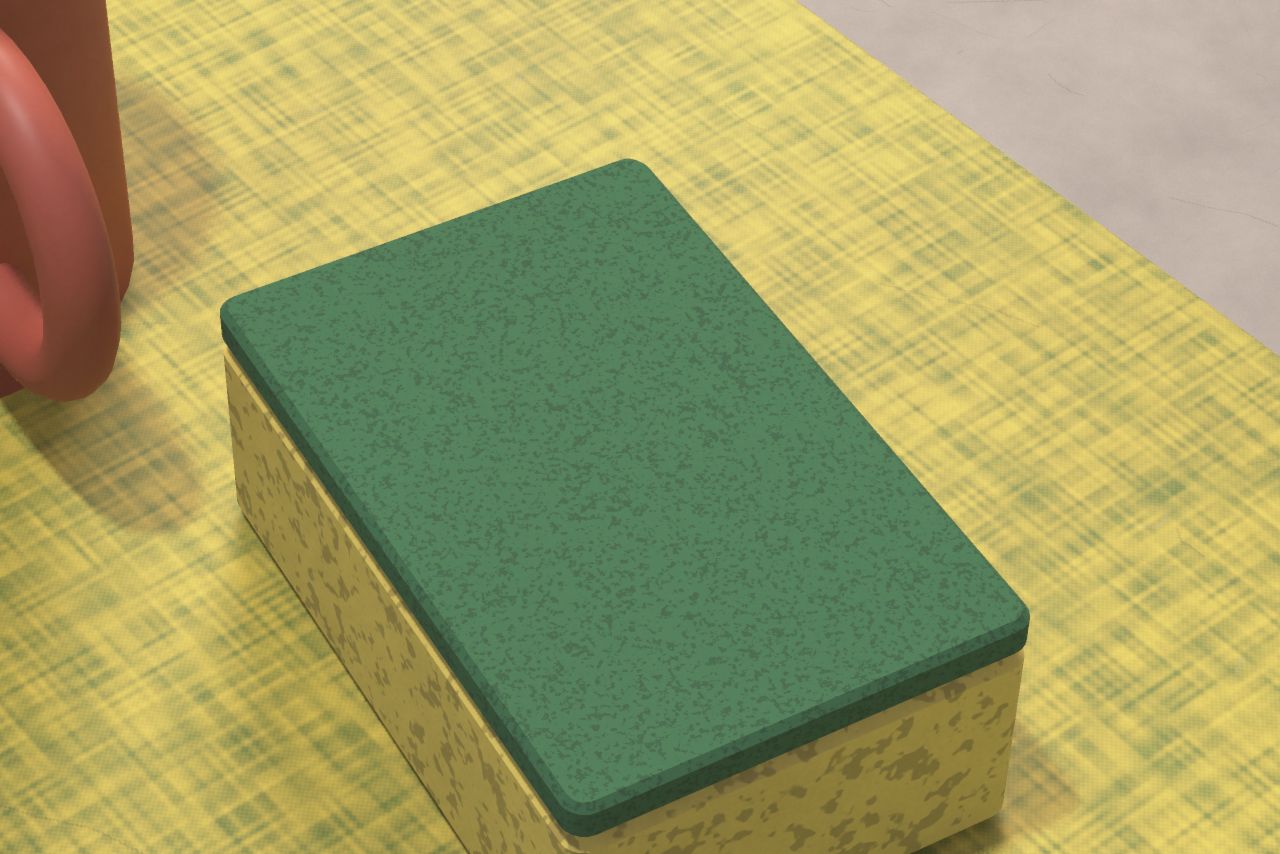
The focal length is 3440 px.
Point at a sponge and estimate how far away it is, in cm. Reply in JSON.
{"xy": [617, 541], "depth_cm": 42.1}
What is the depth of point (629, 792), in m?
0.393
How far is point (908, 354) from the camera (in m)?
0.501
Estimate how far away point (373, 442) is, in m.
0.432
